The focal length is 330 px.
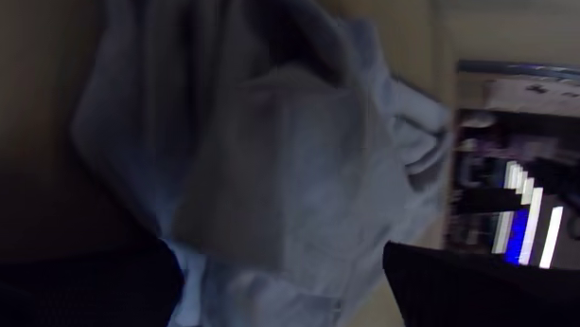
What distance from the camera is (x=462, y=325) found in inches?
2.40

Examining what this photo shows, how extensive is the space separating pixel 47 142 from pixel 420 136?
354 millimetres

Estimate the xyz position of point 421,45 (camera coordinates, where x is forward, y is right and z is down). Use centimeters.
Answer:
(40.8, 18.2, -16.3)

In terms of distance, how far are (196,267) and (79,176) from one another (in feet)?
0.172

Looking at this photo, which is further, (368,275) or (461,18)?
(461,18)

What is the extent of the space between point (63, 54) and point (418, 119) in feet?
1.252

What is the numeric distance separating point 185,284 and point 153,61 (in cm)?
7.5

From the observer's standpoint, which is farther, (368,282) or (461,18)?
(461,18)

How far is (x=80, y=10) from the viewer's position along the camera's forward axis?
0.231ft

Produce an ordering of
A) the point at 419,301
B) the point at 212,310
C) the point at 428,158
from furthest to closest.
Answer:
the point at 428,158 > the point at 212,310 > the point at 419,301

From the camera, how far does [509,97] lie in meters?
1.330

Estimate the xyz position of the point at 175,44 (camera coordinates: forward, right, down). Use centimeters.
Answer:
(9.2, -3.5, -3.7)

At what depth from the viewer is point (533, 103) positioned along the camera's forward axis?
4.458ft

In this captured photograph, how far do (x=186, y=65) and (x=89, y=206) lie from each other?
52 mm

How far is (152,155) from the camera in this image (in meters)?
0.091

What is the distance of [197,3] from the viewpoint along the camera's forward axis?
0.307ft

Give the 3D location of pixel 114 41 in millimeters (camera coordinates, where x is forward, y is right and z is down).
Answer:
(79, -50, -35)

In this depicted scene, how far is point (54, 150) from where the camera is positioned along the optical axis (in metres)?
0.071

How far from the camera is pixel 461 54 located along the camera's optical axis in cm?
84.2

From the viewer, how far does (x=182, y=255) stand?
10.2 cm

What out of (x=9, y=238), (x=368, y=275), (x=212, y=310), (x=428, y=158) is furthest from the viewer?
(x=428, y=158)

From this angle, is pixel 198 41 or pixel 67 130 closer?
pixel 67 130

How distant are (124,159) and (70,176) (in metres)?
0.017
